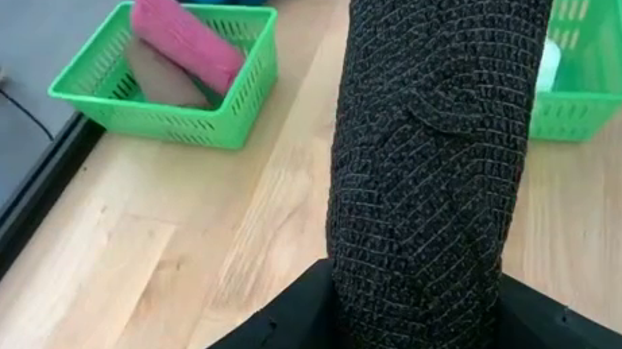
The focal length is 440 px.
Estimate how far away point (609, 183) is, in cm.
28.6
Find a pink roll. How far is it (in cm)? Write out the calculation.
Location: (166, 26)
Opposite edges: (170, 56), (198, 20)
Size in the image = √((198 − 170)² + (56 − 20)²) = 46 px
Actual size ≈ 3.6 cm
Depth = focal length × actual size / size in the image = 440 × 3.6 / 46 = 34.4 cm
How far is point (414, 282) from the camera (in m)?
0.081
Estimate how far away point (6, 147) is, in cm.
163.5
